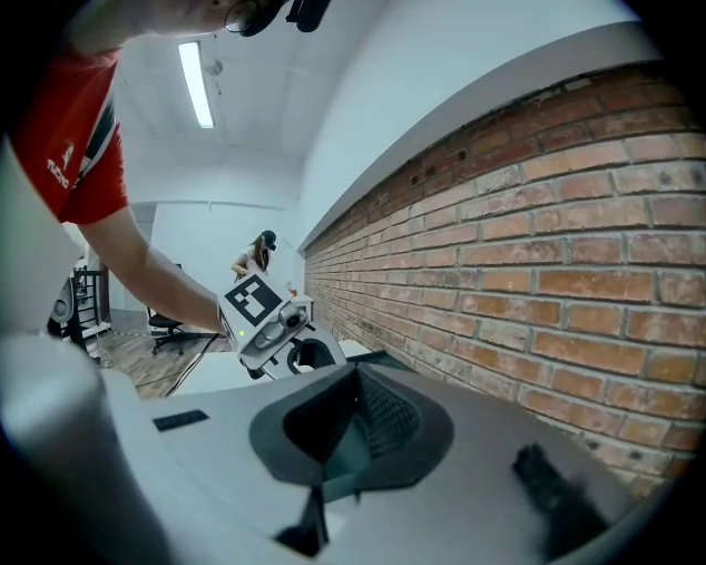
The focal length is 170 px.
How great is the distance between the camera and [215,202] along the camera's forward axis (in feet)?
6.931

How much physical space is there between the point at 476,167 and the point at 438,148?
6.69 inches

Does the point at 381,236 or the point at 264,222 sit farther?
the point at 264,222

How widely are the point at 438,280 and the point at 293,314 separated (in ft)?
1.329

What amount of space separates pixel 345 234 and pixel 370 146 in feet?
2.026

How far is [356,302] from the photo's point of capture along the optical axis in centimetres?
93.7

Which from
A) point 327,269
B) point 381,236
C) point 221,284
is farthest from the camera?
point 221,284

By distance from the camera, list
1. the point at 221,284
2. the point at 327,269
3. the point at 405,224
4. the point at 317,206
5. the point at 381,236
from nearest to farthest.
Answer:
the point at 405,224 → the point at 381,236 → the point at 317,206 → the point at 327,269 → the point at 221,284

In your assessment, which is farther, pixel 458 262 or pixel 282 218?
pixel 282 218

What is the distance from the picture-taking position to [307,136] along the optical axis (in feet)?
6.747

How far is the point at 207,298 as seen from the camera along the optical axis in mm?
201

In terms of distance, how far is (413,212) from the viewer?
543mm

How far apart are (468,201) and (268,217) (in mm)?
2874

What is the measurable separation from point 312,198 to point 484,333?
1662 millimetres

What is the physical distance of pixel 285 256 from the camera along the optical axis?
2.689 m

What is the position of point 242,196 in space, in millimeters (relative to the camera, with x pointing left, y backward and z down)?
(1801, -2294, -1387)

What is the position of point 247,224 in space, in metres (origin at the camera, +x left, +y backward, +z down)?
(1.689, -2.390, -0.925)

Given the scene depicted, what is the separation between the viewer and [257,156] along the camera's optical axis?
2.304m

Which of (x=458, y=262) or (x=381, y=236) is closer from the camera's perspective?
(x=458, y=262)

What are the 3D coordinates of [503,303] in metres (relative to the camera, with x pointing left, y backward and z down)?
(-0.320, -0.287, 0.046)

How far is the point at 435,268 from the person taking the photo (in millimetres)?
465

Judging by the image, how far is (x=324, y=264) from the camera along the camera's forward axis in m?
1.593

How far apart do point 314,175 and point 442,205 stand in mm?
1531
